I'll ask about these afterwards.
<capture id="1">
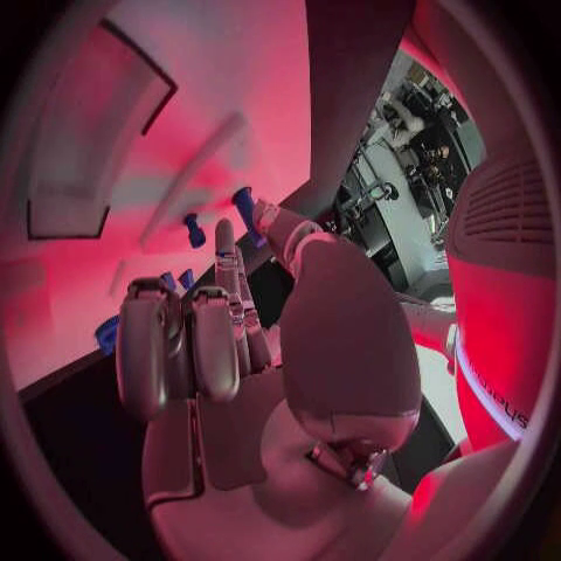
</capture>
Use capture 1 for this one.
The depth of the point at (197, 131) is 6.4 cm.
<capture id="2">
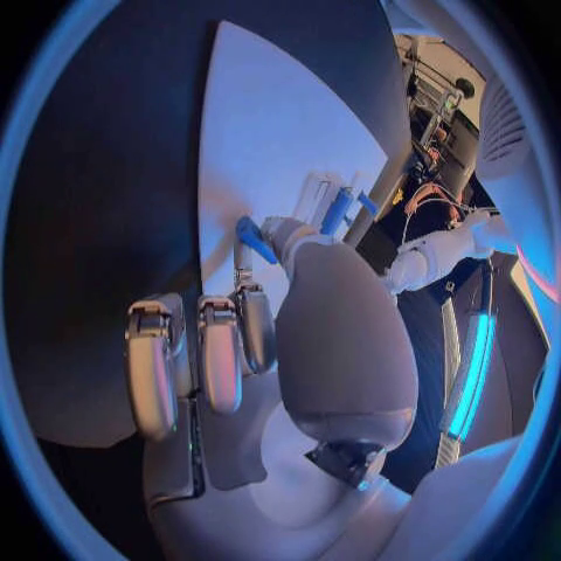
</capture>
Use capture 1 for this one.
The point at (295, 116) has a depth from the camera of 9.7 cm.
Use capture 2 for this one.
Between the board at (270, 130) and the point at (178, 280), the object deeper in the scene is the point at (178, 280).
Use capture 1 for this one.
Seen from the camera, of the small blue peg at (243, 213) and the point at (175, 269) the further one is the point at (175, 269).
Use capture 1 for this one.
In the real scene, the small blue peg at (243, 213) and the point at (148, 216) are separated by 7.7 cm, point to point.
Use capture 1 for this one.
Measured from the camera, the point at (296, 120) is 10.2 cm away.
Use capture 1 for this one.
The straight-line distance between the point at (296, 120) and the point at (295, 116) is 0.6 cm.
